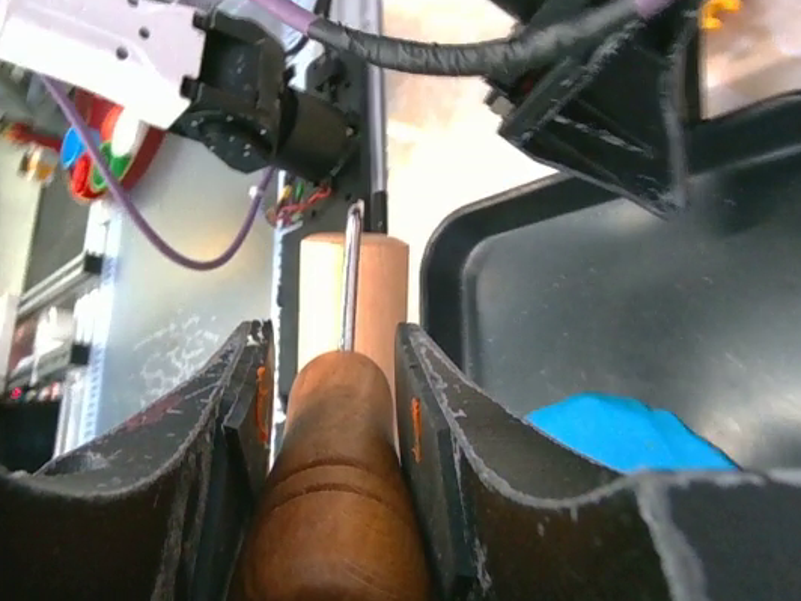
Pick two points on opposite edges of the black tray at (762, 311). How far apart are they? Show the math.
Actual size ≈ 13.7 cm
Edge pixels: (706, 125), (706, 436)
Apparent size = 436 − 125 = 311 px
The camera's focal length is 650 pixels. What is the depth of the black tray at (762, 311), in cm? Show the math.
Depth = focal length × actual size / apparent size = 650 × 13.7 / 311 = 28.6 cm
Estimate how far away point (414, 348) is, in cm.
12.5
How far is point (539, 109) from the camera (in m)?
0.237
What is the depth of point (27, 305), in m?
0.975
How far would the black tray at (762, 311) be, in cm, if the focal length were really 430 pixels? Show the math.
Depth = focal length × actual size / apparent size = 430 × 13.7 / 311 = 18.9 cm
